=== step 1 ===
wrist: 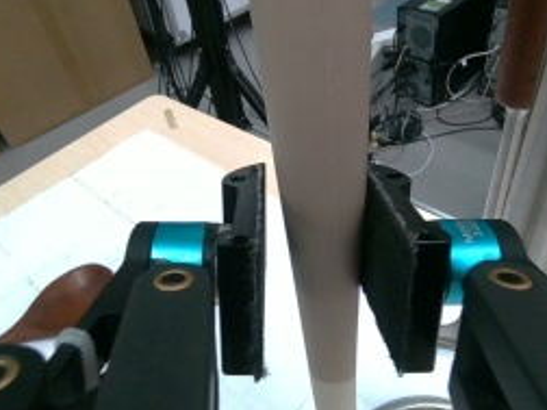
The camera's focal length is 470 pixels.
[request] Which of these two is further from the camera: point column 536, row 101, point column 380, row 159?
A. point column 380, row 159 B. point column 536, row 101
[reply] A
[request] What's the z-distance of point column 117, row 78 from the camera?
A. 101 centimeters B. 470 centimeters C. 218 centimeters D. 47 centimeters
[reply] C
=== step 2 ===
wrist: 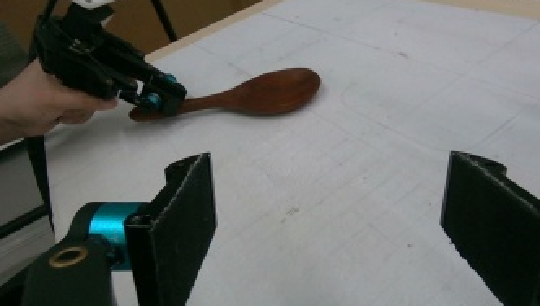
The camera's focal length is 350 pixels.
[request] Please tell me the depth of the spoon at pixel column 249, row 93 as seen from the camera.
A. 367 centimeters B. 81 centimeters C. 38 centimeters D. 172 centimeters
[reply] C
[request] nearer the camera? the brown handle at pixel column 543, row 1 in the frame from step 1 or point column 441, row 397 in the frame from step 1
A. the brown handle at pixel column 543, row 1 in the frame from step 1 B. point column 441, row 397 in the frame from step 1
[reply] A
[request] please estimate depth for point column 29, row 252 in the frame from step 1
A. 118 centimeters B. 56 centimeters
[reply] B
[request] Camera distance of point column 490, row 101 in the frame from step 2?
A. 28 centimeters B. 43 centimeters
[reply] A
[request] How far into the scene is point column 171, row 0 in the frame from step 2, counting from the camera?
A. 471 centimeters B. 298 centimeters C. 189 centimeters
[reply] C
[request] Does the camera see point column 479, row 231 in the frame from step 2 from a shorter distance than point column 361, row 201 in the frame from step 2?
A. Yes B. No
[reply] A
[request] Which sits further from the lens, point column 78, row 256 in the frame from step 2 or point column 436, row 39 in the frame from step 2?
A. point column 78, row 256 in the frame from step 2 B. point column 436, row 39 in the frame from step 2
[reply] B
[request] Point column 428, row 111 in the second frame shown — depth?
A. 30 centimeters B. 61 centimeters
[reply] A
